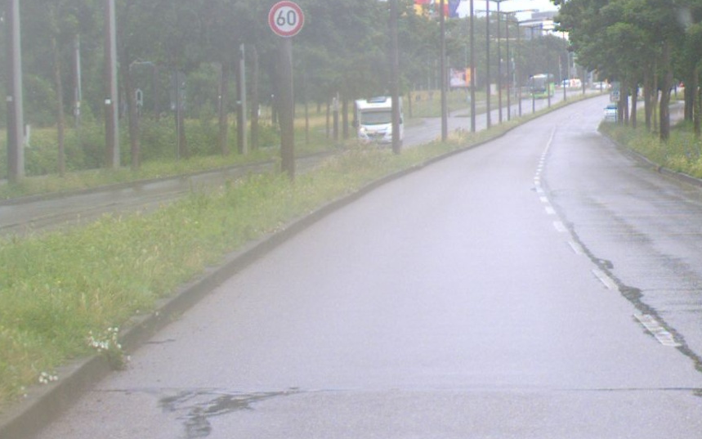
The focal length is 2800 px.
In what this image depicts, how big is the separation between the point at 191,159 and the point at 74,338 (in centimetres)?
3114

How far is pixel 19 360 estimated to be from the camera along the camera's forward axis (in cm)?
1385

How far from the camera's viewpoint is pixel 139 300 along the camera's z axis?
19154 millimetres

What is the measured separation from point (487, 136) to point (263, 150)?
12.3 feet

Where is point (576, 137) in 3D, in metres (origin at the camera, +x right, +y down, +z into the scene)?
(3.78, -1.35, 46.85)

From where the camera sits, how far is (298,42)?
46.9m

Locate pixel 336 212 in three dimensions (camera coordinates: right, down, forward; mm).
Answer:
(-207, -96, 39502)

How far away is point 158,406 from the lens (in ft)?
48.7

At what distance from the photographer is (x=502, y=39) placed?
46.9 metres

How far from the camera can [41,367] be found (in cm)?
1446

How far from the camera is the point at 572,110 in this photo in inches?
1850

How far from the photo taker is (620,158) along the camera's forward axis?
46.8m

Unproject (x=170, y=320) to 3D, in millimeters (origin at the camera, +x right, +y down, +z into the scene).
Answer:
(-1215, 670, 18970)

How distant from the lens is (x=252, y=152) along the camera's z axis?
4708 cm
